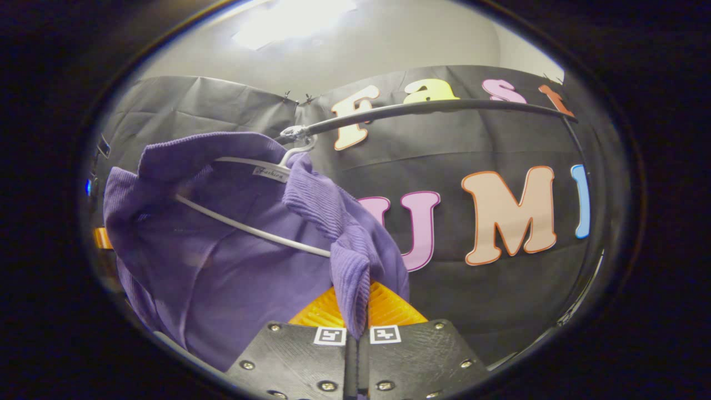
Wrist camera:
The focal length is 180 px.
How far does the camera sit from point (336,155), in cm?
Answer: 69.5 cm.
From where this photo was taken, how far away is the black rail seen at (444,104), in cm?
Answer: 18.3 cm.
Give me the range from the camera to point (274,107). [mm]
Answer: 779 mm.
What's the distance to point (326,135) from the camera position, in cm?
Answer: 72.4 cm.
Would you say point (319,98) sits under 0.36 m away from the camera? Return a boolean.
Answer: False
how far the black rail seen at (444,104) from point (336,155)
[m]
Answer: 0.554 m.
